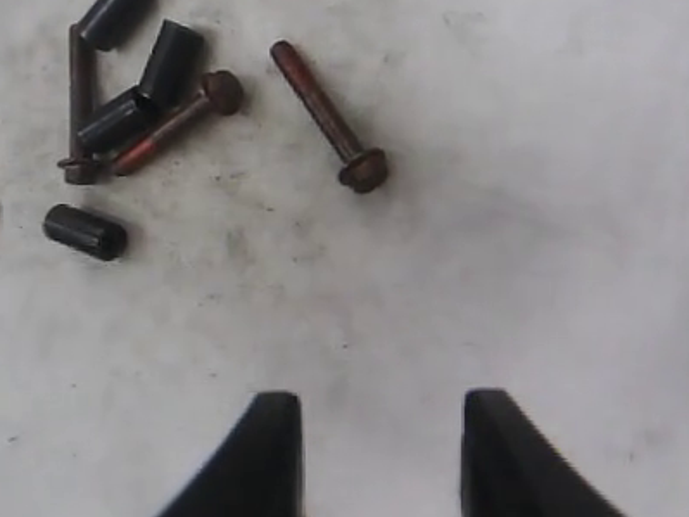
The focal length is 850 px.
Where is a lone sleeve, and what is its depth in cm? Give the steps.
Pixel: (85, 230)
Opposite edges: (46, 214), (126, 248)
Apparent span = √((126 − 46)² + (248 − 214)²) = 87 px
True span ≈ 3.9 cm
Distance from the camera = focal length × true span ÷ apparent span = 850 × 3.9 ÷ 87 = 38.1 cm
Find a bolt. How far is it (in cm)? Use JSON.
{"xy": [332, 118], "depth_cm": 33.6}
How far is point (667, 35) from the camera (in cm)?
29.4
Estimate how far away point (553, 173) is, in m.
0.309
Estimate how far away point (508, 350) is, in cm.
31.3
